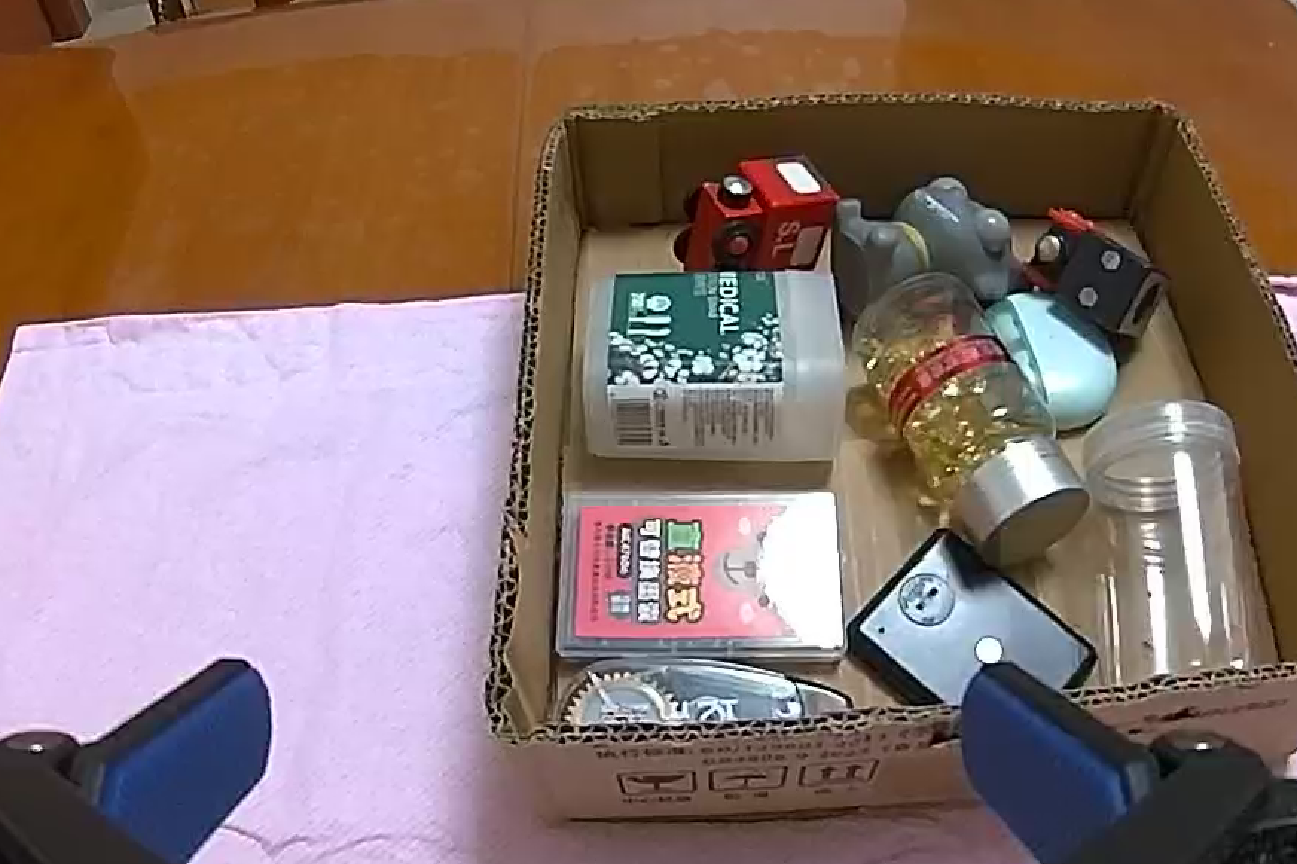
[request] Packing a shelf left to right in the order shown in the photo, does the black cube located at 1107,283 go in after or before the red toy truck?
[reply] after
[request] Tap the white bottle located at 713,365 on its left side, camera view. Does the white bottle located at 713,365 end up closer or farther, relative to the grey toy animal?
[reply] closer
[request] In image pixels, stepping by dx = x of the white bottle located at 713,365 minus x of the black cube located at 1107,283 moves you which way, right or left?
[reply] left
[request] If the pink towel located at 214,484 were slid sideways to the farther side edge of the photo, which edge would it reach, left or right?
[reply] right
[request] Is the pixel column number of the pink towel located at 214,484 lower than that of the image's centre column?
[reply] yes
[request] If the brown cardboard box located at 1285,365 swapped spots with whatever lies at the centre of the frame, would the centre item head right or left?
[reply] right
